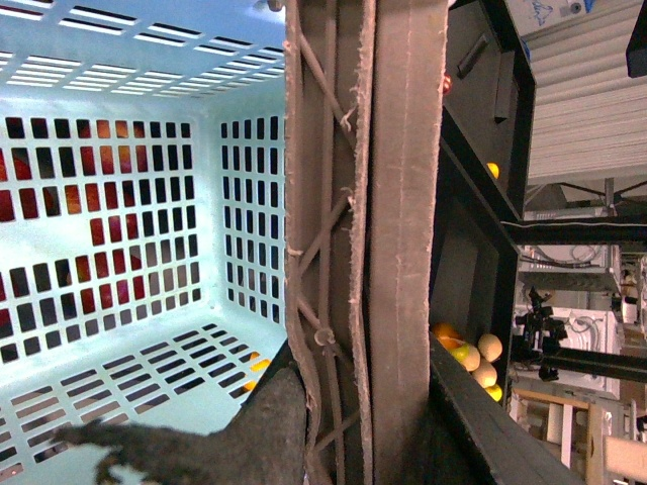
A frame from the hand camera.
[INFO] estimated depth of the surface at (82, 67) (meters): 0.233
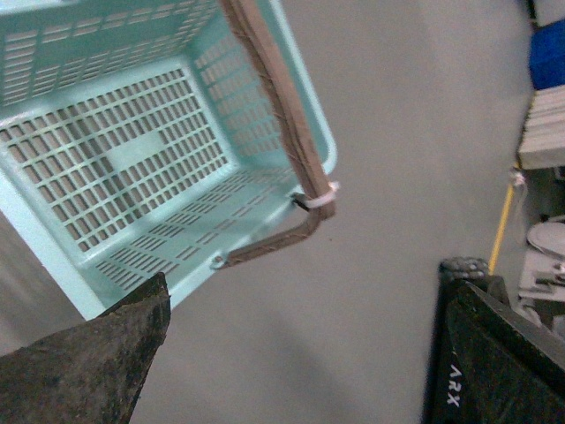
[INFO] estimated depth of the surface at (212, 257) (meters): 0.374
